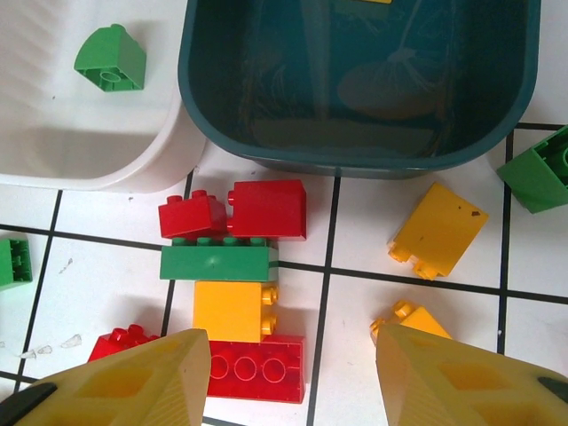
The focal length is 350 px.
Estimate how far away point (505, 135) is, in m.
0.148
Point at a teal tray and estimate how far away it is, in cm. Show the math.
Location: (354, 160)
Edges: (179, 89), (533, 89)
Apparent size = 533 − 179 = 354 px
Real size ≈ 16.0 cm
Depth = focal length × real size ÷ apparent size = 350 × 16.0 ÷ 354 = 15.8 cm
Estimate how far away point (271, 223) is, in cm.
19.3
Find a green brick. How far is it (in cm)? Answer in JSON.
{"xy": [111, 59], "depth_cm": 22.5}
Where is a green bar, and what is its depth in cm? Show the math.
Location: (217, 264)
Edges: (218, 280), (219, 245)
Apparent size = √((219 − 218)² + (280 − 245)²) = 35 px
Real size ≈ 2.0 cm
Depth = focal length × real size ÷ apparent size = 350 × 2.0 ÷ 35 = 20.0 cm
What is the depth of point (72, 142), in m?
0.257
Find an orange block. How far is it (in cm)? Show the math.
Location: (231, 311)
Edges: (193, 312), (274, 312)
Apparent size = 274 − 193 = 81 px
Real size ≈ 4.7 cm
Depth = focal length × real size ÷ apparent size = 350 × 4.7 ÷ 81 = 20.3 cm
